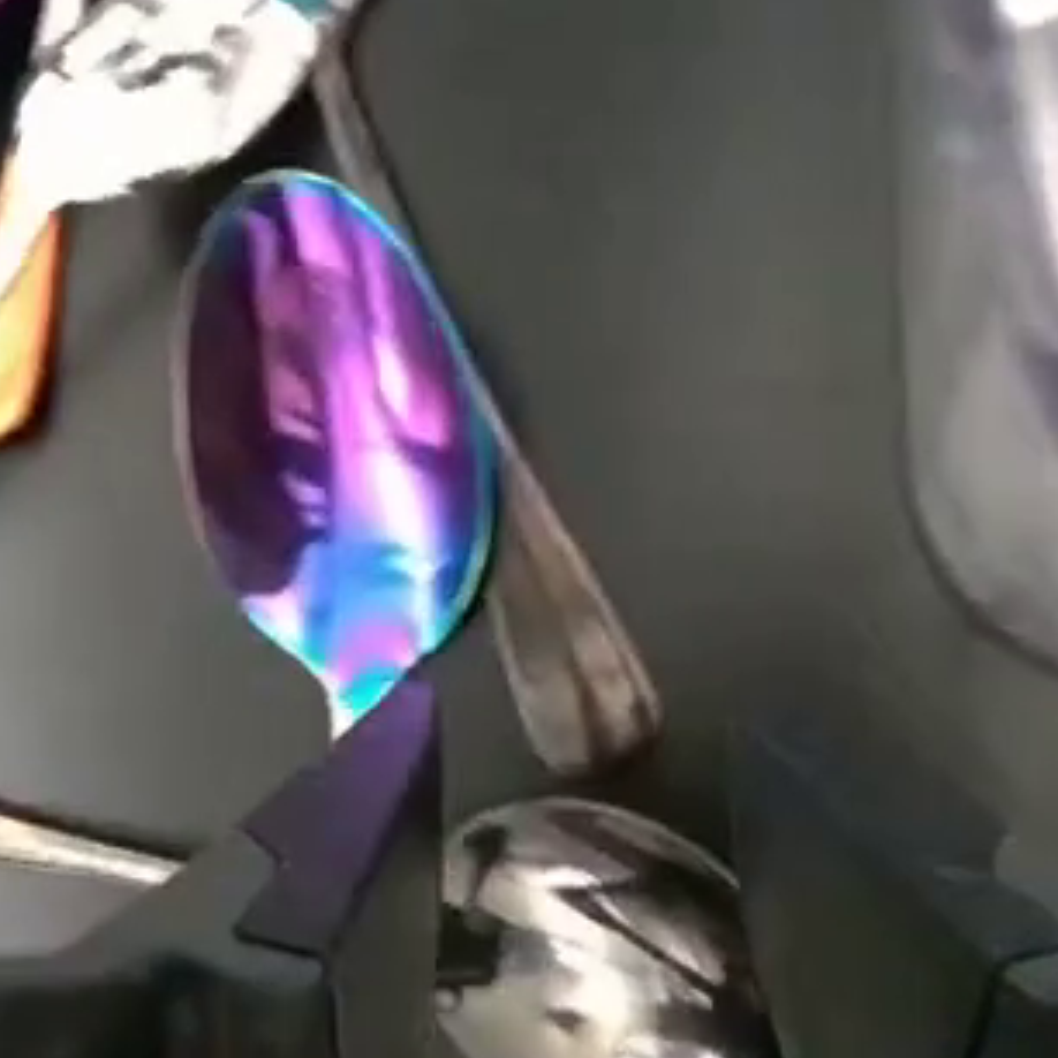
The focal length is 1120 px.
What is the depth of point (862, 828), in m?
0.078
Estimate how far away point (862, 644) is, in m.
0.139
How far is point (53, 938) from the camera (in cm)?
16.0
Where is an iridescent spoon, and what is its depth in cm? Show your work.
Pixel: (333, 440)
Opposite edges: (189, 488), (471, 404)
Size in the image = sqrt((471 - 189)**2 + (488 - 404)**2) = 294 px
True size ~ 3.7 cm
Depth = focal length * true size / size in the image = 1120 * 3.7 / 294 = 14.1 cm
